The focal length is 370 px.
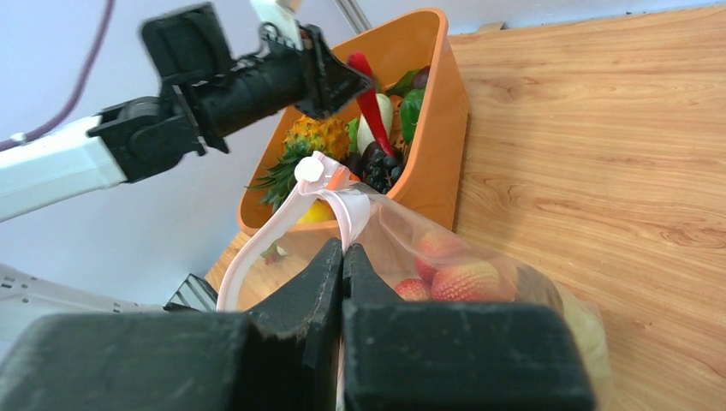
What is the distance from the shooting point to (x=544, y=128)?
51.3 centimetres

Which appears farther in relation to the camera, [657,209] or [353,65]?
[353,65]

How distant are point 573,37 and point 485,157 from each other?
25.5cm

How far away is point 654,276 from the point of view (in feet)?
1.14

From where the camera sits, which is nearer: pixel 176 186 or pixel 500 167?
pixel 500 167

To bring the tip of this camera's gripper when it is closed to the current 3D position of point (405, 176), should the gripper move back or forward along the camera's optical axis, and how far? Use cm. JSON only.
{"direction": "forward", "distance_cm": 21.5}

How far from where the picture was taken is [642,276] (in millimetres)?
353

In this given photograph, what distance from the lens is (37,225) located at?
2.030ft

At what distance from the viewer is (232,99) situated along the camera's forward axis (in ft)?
1.16

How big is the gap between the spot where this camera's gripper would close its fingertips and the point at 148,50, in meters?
0.28

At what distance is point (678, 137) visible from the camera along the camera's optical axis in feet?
1.34

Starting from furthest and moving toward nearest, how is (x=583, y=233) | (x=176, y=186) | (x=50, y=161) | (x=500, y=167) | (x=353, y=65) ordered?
(x=176, y=186) → (x=500, y=167) → (x=353, y=65) → (x=583, y=233) → (x=50, y=161)

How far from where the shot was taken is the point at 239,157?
0.82 meters

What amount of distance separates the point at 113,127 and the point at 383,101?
0.42m

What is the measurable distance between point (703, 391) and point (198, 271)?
82.9cm

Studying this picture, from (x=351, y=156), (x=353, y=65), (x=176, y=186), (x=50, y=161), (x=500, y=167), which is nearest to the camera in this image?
(x=50, y=161)

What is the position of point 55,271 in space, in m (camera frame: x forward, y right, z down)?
(0.650, -0.544, 0.122)

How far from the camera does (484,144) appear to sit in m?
0.56

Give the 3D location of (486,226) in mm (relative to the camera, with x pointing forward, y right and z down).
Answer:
(478, 166, 30)

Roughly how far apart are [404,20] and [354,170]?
0.25m

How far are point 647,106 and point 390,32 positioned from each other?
0.37 meters

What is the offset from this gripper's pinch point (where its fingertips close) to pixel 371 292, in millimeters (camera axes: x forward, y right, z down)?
(-59, 9, 4)

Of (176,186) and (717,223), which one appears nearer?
(717,223)

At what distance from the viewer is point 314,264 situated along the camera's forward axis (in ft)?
0.38

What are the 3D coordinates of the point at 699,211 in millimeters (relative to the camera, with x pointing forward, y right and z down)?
(359, 335, 8)

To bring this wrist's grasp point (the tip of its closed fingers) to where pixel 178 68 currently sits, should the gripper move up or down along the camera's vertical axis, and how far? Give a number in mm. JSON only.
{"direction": "up", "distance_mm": 137}

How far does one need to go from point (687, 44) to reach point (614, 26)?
0.11 metres
